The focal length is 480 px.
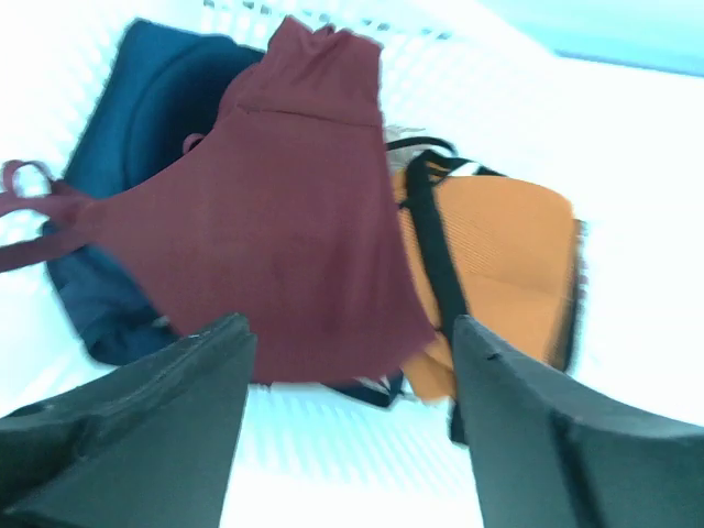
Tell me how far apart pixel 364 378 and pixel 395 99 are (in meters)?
0.188

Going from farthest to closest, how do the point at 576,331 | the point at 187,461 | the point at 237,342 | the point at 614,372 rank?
the point at 614,372 > the point at 576,331 > the point at 237,342 > the point at 187,461

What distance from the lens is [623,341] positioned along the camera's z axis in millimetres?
409

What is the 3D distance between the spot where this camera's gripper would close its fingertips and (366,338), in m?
0.087

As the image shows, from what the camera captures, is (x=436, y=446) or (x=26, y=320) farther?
(x=436, y=446)

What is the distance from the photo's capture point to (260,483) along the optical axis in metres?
0.302

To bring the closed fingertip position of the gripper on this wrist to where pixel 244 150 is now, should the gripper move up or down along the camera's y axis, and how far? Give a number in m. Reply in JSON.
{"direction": "up", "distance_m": 0.070}

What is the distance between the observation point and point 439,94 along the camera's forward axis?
0.313 m

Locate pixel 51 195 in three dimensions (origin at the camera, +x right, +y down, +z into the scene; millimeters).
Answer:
(-131, -30, 210)

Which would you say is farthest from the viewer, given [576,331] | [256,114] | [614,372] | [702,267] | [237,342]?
[702,267]

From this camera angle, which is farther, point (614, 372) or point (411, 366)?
point (614, 372)

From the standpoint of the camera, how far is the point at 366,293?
0.233 meters

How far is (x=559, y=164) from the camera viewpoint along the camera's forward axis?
40.2 centimetres

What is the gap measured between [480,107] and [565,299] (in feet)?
0.463

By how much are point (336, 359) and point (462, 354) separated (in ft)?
0.341

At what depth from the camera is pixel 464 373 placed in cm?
13.4

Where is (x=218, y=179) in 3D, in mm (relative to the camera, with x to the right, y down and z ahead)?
(-59, -37, 213)

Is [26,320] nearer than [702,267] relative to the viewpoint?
Yes

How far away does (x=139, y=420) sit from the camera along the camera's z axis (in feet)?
0.264

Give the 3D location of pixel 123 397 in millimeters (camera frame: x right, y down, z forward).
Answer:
(-39, 23, 82)

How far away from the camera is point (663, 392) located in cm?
42.5

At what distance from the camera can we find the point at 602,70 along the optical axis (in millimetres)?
427

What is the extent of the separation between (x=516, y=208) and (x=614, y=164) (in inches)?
8.26

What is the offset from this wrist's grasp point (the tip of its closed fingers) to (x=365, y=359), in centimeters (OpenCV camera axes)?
(0.8, 2.8, 8.5)

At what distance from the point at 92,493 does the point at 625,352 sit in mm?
443

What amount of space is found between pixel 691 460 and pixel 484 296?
23.7 centimetres

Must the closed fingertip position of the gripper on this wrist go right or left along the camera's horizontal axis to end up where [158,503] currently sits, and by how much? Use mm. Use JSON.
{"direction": "left", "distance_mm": 35}
